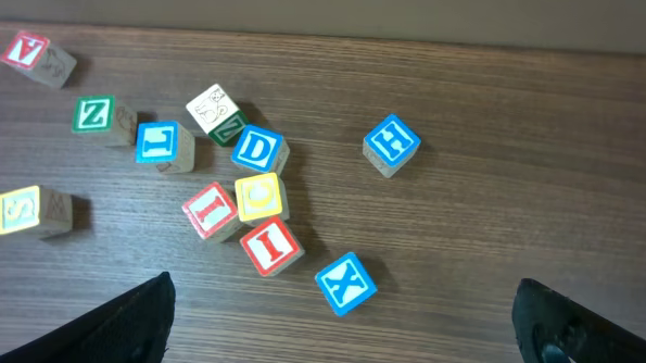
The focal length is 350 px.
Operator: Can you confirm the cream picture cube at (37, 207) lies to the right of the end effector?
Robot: No.
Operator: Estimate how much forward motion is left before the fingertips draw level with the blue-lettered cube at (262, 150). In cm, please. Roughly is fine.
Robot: 16 centimeters.
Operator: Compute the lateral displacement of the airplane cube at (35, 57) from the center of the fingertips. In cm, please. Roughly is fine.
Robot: About 25 centimeters left.
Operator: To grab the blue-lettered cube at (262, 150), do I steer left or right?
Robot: Going by the photo, left.
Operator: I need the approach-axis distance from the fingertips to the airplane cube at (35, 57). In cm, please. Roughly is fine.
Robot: Still 22 centimeters.
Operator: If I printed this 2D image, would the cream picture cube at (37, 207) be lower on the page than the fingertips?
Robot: No.
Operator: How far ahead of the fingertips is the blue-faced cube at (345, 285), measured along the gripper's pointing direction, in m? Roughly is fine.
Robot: Approximately 0.10 meters.
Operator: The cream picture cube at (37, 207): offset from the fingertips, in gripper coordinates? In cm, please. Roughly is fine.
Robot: Move the gripper 21 centimeters left, 5 centimeters down and 13 centimeters forward.
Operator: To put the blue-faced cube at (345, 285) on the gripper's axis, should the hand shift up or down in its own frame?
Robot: For pointing at the blue-faced cube at (345, 285), the required vertical shift in the tool frame is down.
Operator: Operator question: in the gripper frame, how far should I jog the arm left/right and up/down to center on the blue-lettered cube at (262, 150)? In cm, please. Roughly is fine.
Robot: You'd move 6 centimeters left and 2 centimeters down.
